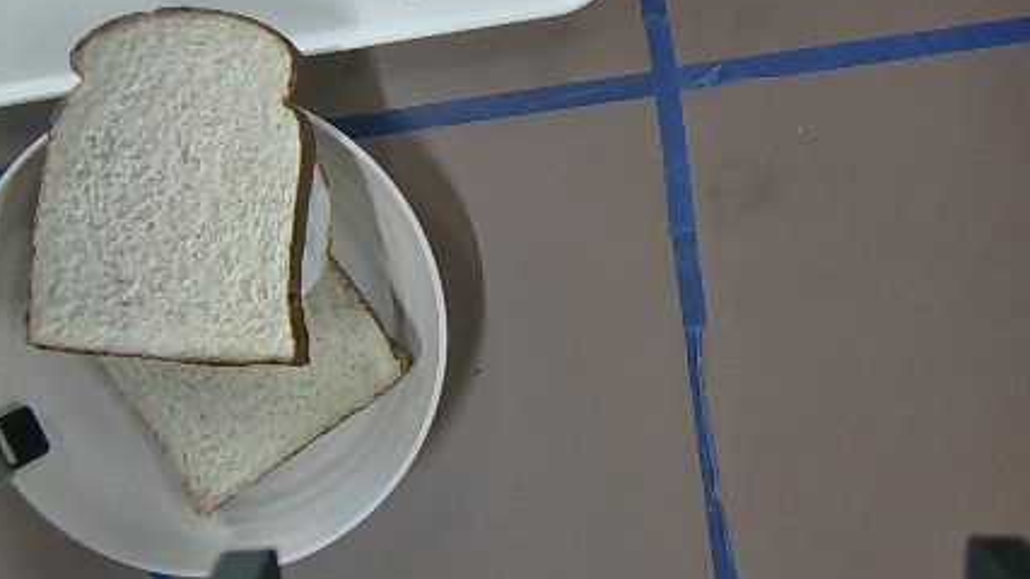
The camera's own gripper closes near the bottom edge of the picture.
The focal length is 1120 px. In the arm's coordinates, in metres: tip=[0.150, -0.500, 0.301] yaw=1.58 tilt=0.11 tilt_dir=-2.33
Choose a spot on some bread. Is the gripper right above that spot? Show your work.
Bread: at (172, 206)
Spot straight below the gripper: (625, 278)
Offset right in the picture ≈ -0.172 m
Offset up in the picture ≈ 0.037 m
Picture right, in the arm's axes = (cos(yaw), sin(yaw)) = (cos(1.58), sin(1.58)) = (-0.009, 1.000)
Picture up, in the arm's axes = (-sin(yaw), cos(yaw)) = (-1.000, -0.009)
Move = offset right · picture right + offset up · picture up = -0.172 · (-0.009, 1.000) + 0.037 · (-1.000, -0.009) = (-0.035, -0.172) m
New position = tip + move = (0.150, -0.500) + (-0.035, -0.172) = (0.115, -0.672) m
Length of the move = √((-0.035)² + (-0.172)²) = 0.176 m
Lined up (within 0.02 m)? 0.176 ≥ 0.02, so no
